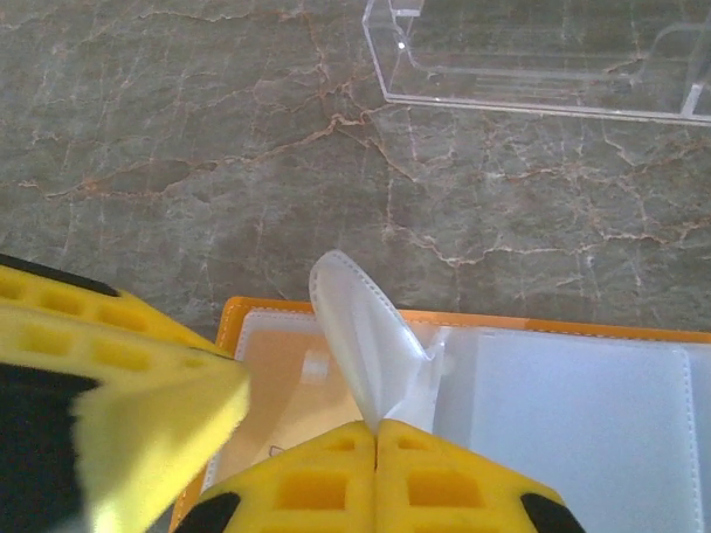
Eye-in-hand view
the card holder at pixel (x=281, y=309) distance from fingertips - 8 centimetres
